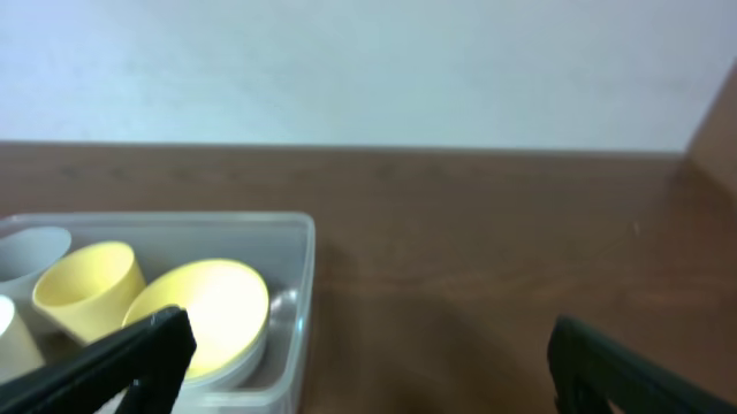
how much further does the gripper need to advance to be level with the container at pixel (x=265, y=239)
10.1 inches

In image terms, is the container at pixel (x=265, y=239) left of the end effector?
Yes

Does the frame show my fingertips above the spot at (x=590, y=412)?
Yes

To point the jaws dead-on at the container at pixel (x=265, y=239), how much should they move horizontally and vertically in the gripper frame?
Left 4.0 inches; down 4.6 inches

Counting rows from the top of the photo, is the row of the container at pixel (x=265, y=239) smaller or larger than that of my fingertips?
Smaller

